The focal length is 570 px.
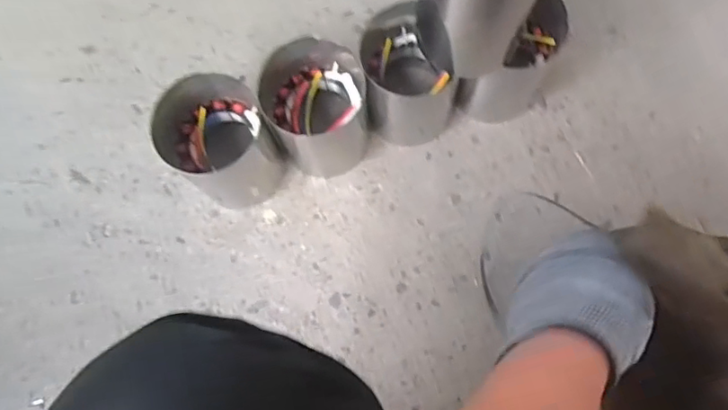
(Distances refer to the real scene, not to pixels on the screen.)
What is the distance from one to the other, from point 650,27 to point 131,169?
0.751m

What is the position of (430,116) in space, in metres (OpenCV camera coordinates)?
(0.088, -0.116, 0.743)

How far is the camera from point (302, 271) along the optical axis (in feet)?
2.445

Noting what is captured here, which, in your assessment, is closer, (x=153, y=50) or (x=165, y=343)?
(x=165, y=343)

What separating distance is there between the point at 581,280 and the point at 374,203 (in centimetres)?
42.4

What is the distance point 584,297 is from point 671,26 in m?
0.627

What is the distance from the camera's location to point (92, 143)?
0.795 metres

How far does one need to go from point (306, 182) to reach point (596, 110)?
411mm

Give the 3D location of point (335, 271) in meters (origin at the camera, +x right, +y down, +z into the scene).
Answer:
(-0.036, 0.086, 0.742)

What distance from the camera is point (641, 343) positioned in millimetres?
339

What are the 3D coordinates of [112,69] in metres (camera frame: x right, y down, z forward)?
(-0.356, -0.192, 0.821)

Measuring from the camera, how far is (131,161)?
788 millimetres

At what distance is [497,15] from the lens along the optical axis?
0.566 m

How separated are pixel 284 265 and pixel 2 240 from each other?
0.373 meters

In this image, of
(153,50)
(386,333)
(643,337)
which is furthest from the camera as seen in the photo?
(153,50)

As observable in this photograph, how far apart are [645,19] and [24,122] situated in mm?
884

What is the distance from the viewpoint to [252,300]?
2.419 feet

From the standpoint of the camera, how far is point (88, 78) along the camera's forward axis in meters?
0.821

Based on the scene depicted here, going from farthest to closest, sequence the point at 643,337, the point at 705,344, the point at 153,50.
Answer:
the point at 153,50, the point at 705,344, the point at 643,337

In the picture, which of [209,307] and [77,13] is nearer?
[209,307]

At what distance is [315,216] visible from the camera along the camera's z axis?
75.7cm

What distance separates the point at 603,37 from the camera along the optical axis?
2.627 ft

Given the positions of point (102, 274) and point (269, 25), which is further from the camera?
point (269, 25)
